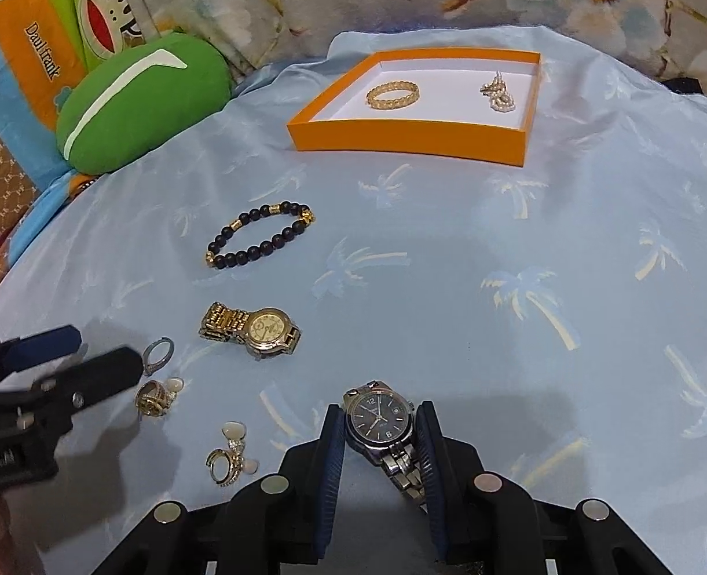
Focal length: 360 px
> Say which is more distant from the camera: the surface at [275, 256] or the surface at [505, 242].
[A] the surface at [505, 242]
[B] the surface at [275, 256]
B
> dist the surface at [378, 33] to the surface at [462, 159]?
[A] 22 centimeters
[B] 37 centimeters
[C] 13 centimeters
B
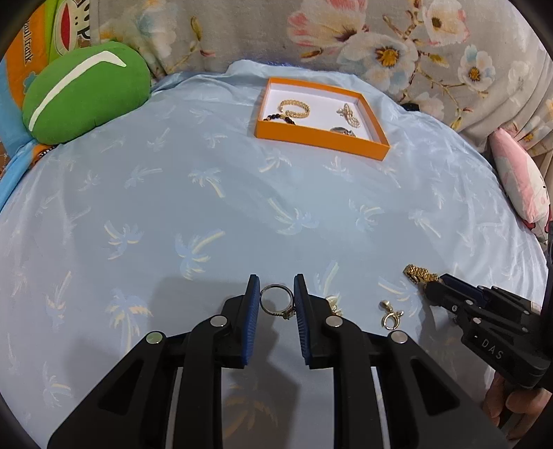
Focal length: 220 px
> Say which is more distant from the camera: the surface at [106, 153] or the surface at [453, 288].
[A] the surface at [106, 153]
[B] the surface at [453, 288]
A
> dist the surface at [233, 357] to the surface at [130, 261]?
[A] 14 centimeters
[B] 25 centimeters
[C] 46 centimeters
[D] 85 centimeters
A
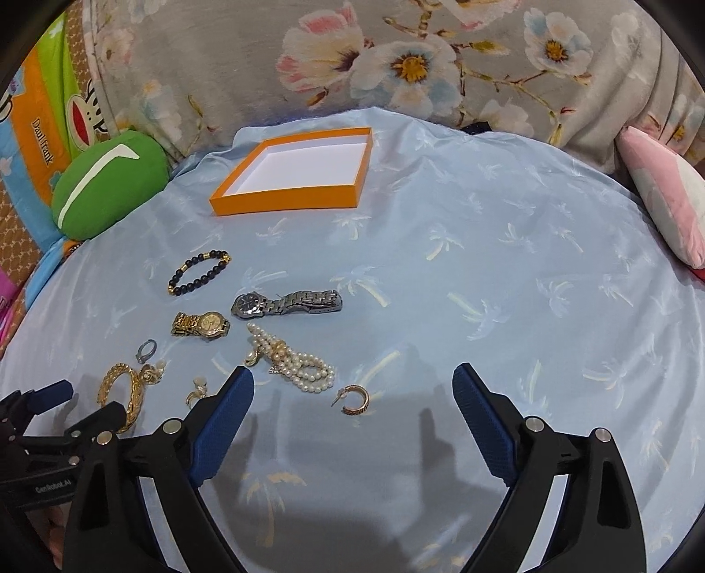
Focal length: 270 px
> Say which is more distant from the camera: the surface at [502, 324] or the surface at [543, 209].
[A] the surface at [543, 209]
[B] the surface at [502, 324]
A
> dist the surface at [413, 241] to the surface at [174, 135]?
[A] 66 centimeters
[B] 38 centimeters
[C] 113 centimeters
[D] 195 centimeters
A
